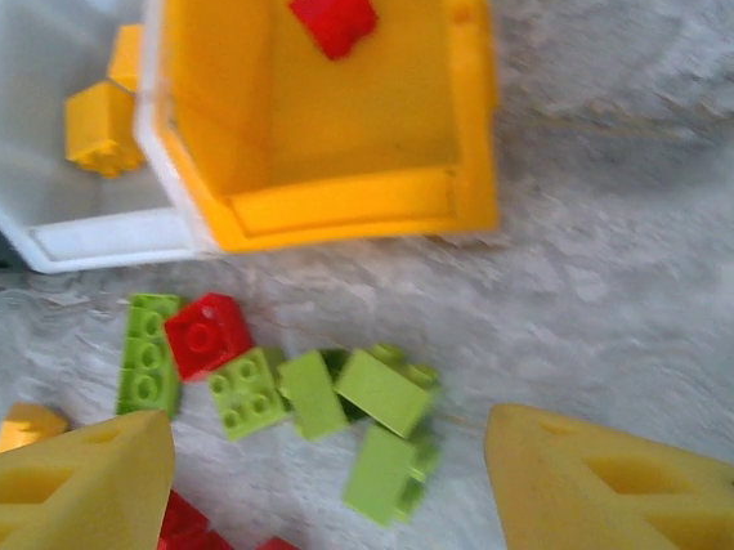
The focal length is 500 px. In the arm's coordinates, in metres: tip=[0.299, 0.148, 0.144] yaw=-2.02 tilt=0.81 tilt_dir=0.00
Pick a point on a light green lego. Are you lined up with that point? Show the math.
Light green lego: at (397, 392)
Where the gripper would land if lowered vertically: (456, 400)
Offset right in the image ≈ -0.016 m
Offset up in the image ≈ 0.005 m
Image right, in the arm's axes = (cos(yaw), sin(yaw)) = (cos(-2.02), sin(-2.02)) = (-0.434, -0.901)
Image up, in the arm's axes = (-sin(yaw), cos(yaw)) = (0.901, -0.434)
Move = offset right · image right + offset up · image up = -0.016 · (-0.434, -0.901) + 0.005 · (0.901, -0.434) = (0.011, 0.012) m
Goal = tip + move = (0.299, 0.148) + (0.011, 0.012) = (0.310, 0.160) m
Length of the move = √(0.011² + 0.012²) = 0.016 m
Lined up (within 0.02 m)? 0.016 < 0.02, so yes
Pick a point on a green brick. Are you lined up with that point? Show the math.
Green brick: at (249, 401)
Where the gripper would land if lowered vertically: (456, 400)
Offset right in the image ≈ -0.086 m
Offset up in the image ≈ 0.001 m
Image right, in the arm's axes = (cos(yaw), sin(yaw)) = (cos(-2.02), sin(-2.02)) = (-0.434, -0.901)
Image up, in the arm's axes = (-sin(yaw), cos(yaw)) = (0.901, -0.434)
Move = offset right · image right + offset up · image up = -0.086 · (-0.434, -0.901) + 0.001 · (0.901, -0.434) = (0.038, 0.077) m
Goal = tip + move = (0.299, 0.148) + (0.038, 0.077) = (0.337, 0.225) m
Length of the move = √(0.038² + 0.077²) = 0.086 m
Lined up (within 0.02 m)? 0.086 ≥ 0.02, so no
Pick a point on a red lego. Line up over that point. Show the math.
Red lego: at (335, 9)
Where the gripper would land if lowered vertically: (456, 400)
Offset right in the image ≈ -0.034 m
Offset up in the image ≈ 0.174 m
Image right, in the arm's axes = (cos(yaw), sin(yaw)) = (cos(-2.02), sin(-2.02)) = (-0.434, -0.901)
Image up, in the arm's axes = (-sin(yaw), cos(yaw)) = (0.901, -0.434)
Move = offset right · image right + offset up · image up = -0.034 · (-0.434, -0.901) + 0.174 · (0.901, -0.434) = (0.172, -0.045) m
Goal = tip + move = (0.299, 0.148) + (0.172, -0.045) = (0.471, 0.103) m
Length of the move = √(0.172² + (-0.045)²) = 0.178 m
Lined up before moving (within 0.02 m)? 0.178 ≥ 0.02, so no
